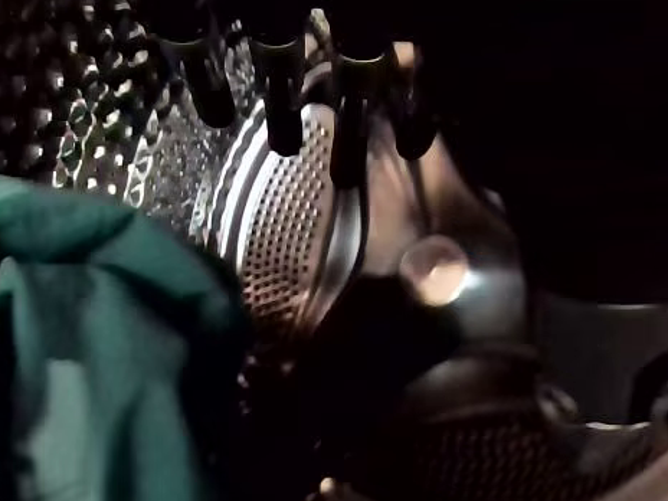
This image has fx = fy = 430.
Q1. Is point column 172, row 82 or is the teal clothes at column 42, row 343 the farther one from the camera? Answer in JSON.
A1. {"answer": "point column 172, row 82"}

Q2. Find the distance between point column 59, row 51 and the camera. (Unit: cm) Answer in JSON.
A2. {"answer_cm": 27.5}

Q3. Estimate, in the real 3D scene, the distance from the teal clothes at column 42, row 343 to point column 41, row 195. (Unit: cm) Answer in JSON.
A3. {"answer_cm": 4.5}

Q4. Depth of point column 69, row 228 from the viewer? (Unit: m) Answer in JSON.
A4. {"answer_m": 0.141}

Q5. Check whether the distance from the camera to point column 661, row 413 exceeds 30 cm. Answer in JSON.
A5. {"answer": false}

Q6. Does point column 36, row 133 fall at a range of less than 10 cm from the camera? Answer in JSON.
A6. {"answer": false}

